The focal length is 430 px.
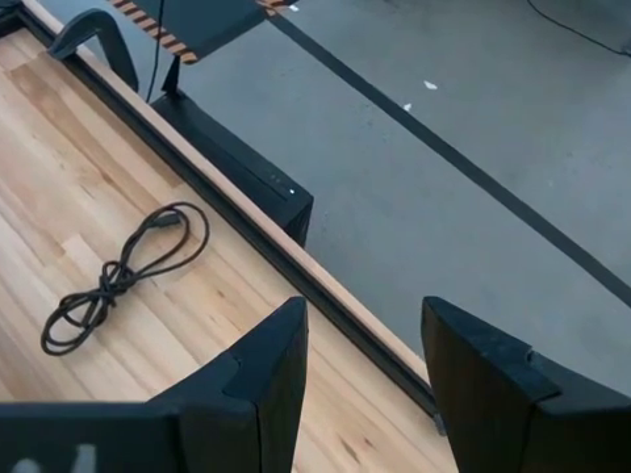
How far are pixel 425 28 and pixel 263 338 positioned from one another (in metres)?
2.225

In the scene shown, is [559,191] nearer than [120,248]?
No

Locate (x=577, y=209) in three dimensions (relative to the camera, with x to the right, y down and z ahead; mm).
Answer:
(1018, -104, 1630)

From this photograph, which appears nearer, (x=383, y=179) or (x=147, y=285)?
(x=147, y=285)

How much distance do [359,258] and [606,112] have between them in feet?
4.553

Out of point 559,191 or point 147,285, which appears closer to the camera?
point 147,285

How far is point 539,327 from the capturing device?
1.402 meters

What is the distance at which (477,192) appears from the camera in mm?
1617

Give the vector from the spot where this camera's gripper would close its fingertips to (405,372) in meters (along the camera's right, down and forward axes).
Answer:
(0.083, 0.128, 0.352)

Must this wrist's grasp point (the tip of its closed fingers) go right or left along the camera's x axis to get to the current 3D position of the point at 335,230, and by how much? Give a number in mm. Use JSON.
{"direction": "right", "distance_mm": 57}

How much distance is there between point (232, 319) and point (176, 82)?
2.526ft

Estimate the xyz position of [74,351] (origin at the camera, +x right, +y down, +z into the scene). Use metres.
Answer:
(-0.249, 0.119, 0.450)

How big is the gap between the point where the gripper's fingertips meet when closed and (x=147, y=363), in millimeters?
407

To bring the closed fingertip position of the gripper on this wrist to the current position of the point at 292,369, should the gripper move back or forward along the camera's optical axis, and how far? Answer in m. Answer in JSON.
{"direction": "back", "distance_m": 0.028}

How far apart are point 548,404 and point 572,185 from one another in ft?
6.292

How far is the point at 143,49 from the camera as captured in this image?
176.3cm

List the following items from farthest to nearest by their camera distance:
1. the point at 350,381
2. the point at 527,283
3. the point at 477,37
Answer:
the point at 477,37, the point at 527,283, the point at 350,381

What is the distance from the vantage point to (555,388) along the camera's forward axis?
0.201 feet

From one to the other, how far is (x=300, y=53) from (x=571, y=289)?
141.8 cm

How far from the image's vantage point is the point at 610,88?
6.398 feet

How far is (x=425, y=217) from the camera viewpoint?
1547mm

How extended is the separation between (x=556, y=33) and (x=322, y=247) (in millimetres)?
1685

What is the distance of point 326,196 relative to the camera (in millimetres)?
1548

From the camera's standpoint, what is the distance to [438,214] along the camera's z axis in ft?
5.111

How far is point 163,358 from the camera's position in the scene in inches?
17.93

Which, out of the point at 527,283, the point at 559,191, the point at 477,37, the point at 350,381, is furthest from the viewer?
the point at 477,37

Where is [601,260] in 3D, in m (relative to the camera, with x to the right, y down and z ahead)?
(1.054, 0.090, 1.541)
